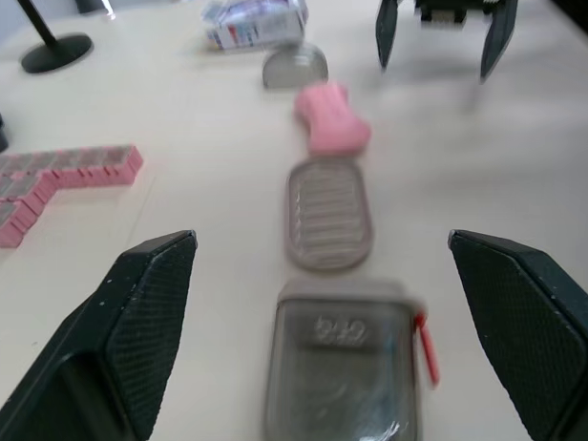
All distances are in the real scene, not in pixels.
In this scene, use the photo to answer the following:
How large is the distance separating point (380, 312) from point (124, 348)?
0.424 feet

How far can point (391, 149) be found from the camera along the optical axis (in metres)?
0.29

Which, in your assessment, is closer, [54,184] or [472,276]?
[472,276]

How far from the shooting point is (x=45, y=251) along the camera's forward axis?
0.904 ft

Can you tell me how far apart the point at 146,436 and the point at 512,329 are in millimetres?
73

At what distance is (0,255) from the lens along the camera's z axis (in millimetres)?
278

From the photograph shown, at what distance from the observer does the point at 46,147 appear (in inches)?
14.62

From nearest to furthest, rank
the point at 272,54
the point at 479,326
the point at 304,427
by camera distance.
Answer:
the point at 479,326
the point at 304,427
the point at 272,54

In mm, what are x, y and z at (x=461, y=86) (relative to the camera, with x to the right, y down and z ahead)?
(150, -120, 335)

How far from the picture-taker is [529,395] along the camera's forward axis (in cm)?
6.8

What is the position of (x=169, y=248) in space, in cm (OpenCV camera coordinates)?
(-2.7, 0.6, 8.2)

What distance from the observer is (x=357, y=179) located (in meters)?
0.27

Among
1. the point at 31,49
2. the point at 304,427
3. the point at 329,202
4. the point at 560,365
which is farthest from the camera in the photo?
the point at 31,49

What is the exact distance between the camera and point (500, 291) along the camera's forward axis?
78 millimetres

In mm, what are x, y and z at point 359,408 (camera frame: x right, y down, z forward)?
(27, 77, 153)

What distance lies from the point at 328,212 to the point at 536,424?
0.646 ft

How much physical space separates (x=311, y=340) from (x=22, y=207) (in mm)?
258

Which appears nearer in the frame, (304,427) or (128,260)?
(128,260)

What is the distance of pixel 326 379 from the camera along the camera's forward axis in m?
0.16

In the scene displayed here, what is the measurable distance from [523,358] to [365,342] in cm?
10.0

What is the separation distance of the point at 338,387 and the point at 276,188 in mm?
159

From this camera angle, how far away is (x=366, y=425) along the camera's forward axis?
15.0cm

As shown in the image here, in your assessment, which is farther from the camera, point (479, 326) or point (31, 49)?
point (31, 49)
